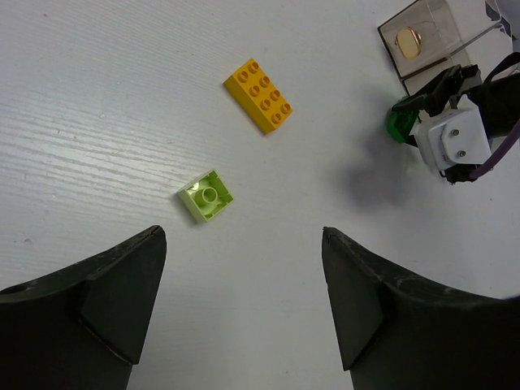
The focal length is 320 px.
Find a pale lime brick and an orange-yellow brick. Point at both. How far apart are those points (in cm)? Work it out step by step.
Pale lime brick: at (207, 195), depth ≈ 26.4 cm
Orange-yellow brick: at (259, 95), depth ≈ 29.4 cm
Difference across the image ≈ 10.2 cm
Depth difference = 29.4 − 26.4 = 3.0 cm
Total distance = √(difference across the image² + depth difference²) = √(10.2² + 3.0²) = 10.6 cm
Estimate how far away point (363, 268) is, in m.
0.09
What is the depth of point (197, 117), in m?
0.28
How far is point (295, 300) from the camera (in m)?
0.31
